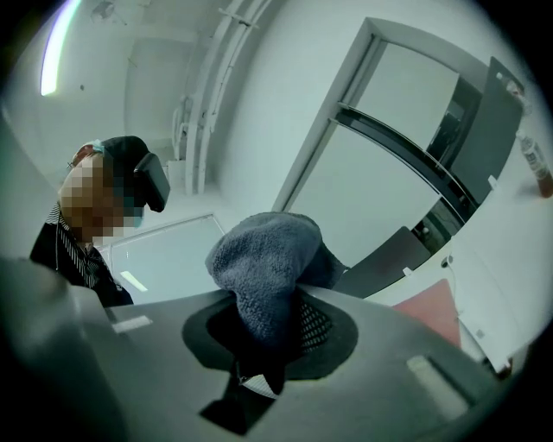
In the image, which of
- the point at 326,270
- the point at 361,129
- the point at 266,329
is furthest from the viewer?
the point at 361,129

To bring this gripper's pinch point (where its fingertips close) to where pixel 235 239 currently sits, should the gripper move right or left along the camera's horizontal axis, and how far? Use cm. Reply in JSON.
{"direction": "left", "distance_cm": 2.3}

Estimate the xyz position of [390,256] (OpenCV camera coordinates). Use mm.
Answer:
(647, 216, 587)

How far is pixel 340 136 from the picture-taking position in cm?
83.7

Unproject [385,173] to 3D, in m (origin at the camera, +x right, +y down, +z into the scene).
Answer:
(0.703, -0.296, 0.674)

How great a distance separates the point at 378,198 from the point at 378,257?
382 millimetres

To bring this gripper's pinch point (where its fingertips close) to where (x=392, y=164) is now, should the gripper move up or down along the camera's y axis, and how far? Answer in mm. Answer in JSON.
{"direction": "up", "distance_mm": 400}

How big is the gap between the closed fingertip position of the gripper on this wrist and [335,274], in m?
0.07

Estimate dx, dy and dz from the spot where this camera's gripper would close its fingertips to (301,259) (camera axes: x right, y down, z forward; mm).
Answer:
(27, -21, -8)

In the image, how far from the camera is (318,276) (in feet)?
0.38

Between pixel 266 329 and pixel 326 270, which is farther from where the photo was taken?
pixel 326 270

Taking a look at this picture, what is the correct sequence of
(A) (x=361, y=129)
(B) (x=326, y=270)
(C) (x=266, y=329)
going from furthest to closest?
(A) (x=361, y=129), (B) (x=326, y=270), (C) (x=266, y=329)

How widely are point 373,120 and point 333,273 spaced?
108.2cm

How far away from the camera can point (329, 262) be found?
11.8cm

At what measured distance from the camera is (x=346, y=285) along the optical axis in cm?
82.7

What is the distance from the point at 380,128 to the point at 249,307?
112.3cm

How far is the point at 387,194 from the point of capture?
0.69 meters

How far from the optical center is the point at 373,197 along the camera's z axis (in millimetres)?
757

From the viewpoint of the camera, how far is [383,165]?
676 millimetres

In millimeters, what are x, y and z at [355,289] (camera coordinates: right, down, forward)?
(560, 506, 781)

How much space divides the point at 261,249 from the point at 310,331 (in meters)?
0.07

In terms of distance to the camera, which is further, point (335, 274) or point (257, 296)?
point (335, 274)

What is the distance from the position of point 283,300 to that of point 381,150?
102.5cm

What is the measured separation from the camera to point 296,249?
9.7 centimetres

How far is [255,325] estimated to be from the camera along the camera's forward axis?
7.4 cm

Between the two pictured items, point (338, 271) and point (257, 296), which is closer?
point (257, 296)

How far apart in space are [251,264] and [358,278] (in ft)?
3.14
